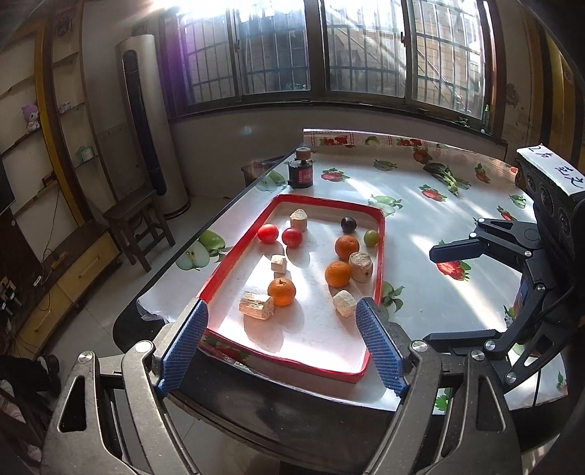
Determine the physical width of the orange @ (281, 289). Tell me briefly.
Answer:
I'd say 29 mm.
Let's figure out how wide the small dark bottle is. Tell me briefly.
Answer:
Looks like 55 mm.
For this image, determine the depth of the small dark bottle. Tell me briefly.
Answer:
Somewhere near 496 mm.
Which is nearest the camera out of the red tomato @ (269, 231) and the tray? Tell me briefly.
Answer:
The closer one is the tray.
